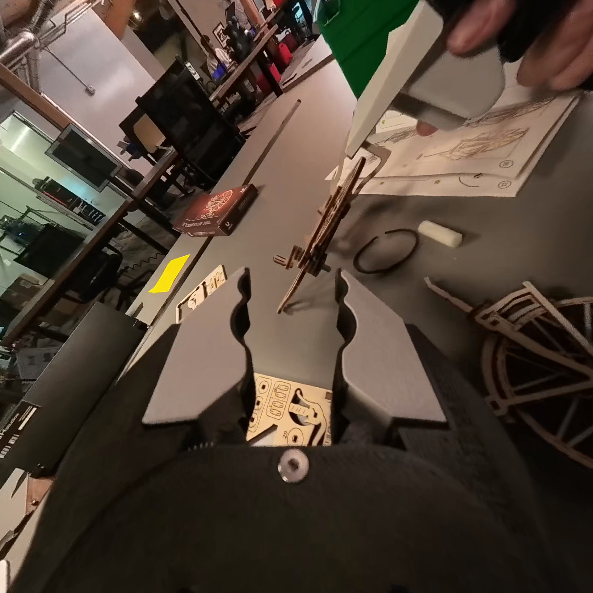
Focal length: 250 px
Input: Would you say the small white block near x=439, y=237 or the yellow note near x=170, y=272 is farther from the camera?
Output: the yellow note
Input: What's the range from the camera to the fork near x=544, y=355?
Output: about 3.9 inches
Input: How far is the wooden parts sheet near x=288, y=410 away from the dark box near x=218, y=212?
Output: about 13.7 inches
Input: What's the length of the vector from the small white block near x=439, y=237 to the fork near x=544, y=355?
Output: about 3.4 inches
